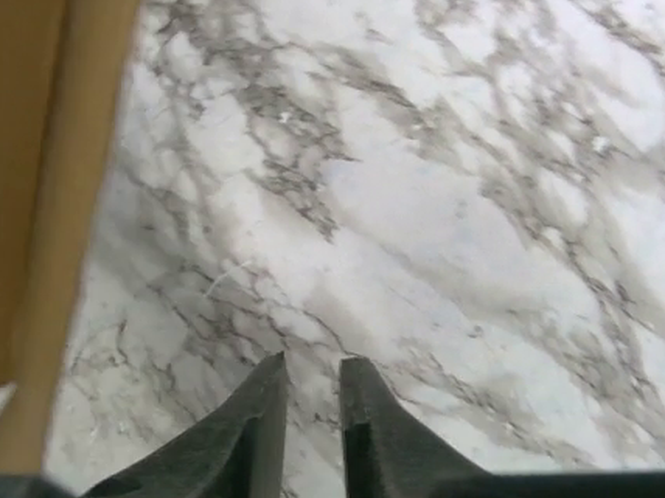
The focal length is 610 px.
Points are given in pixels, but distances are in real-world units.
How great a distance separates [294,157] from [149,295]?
125 mm

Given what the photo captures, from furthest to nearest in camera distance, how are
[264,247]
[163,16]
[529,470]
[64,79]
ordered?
[163,16] → [264,247] → [529,470] → [64,79]

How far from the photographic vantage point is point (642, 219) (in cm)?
38.0

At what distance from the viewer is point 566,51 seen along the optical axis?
0.42 metres

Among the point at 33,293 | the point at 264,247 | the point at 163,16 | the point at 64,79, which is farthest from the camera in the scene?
the point at 163,16

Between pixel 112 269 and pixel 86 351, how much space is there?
52mm

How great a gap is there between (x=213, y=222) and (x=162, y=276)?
46 mm

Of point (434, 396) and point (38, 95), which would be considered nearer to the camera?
point (38, 95)

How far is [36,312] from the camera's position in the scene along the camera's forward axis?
0.574 ft

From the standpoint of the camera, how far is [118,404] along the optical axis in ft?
1.15

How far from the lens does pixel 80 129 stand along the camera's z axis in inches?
5.78

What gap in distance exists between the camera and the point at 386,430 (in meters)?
0.10

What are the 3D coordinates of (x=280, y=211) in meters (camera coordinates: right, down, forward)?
(-0.033, -0.023, 0.387)

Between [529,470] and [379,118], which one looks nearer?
[529,470]

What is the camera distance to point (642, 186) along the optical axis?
0.39 meters

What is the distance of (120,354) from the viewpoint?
0.36m

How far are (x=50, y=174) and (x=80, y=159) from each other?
0.70 inches

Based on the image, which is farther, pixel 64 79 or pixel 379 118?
pixel 379 118

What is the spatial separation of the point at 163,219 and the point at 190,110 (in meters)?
0.08

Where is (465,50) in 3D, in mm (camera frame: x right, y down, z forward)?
(90, -134, 421)

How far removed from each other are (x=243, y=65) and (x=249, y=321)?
17.6cm

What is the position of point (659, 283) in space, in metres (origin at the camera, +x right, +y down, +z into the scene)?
(0.199, 0.021, 0.366)

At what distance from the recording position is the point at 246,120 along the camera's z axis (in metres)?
0.41
